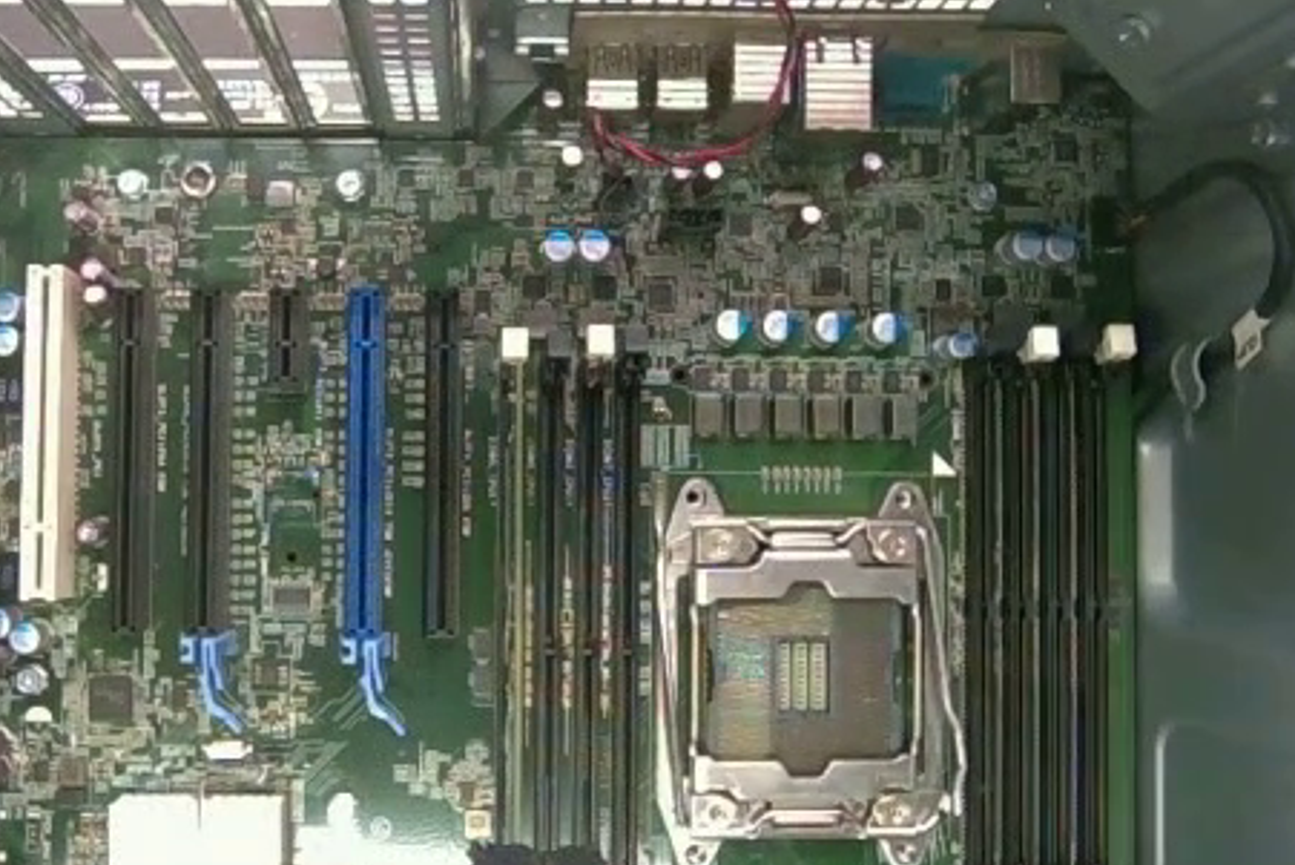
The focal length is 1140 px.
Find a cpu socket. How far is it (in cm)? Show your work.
Location: (805, 705)
Endpoints: (809, 518), (809, 834)
Size in pixels = 834 − 518 = 316 px
Real size ≈ 8.3 cm
Depth = focal length × real size ÷ size in pixels = 1140 × 8.3 ÷ 316 = 29.9 cm
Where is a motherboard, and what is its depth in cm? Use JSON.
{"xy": [420, 498], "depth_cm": 30.2}
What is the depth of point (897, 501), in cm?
30.3
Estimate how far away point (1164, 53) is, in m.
0.239
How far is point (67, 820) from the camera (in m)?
0.298
